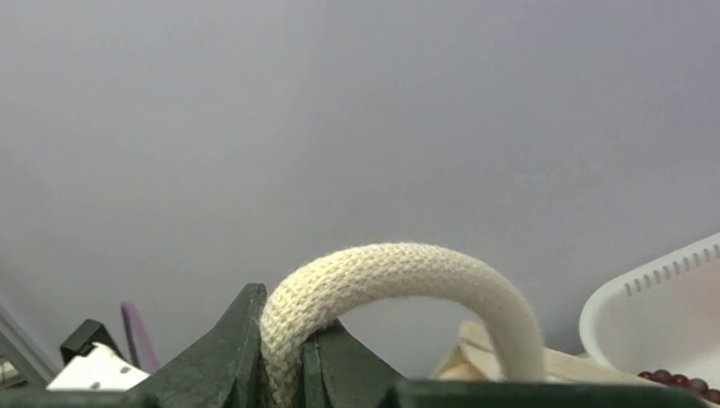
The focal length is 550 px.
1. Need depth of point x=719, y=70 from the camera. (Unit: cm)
Its depth is about 66.1 centimetres.
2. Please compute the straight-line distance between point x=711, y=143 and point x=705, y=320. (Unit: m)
Around 0.210 metres.
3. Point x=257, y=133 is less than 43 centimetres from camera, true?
No.
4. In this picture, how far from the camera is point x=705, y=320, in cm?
Estimated at 69.7 centimetres.
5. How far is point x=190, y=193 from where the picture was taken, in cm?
Point x=190, y=193 sits about 65.4 centimetres away.
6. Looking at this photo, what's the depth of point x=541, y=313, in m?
It's 0.792 metres away.
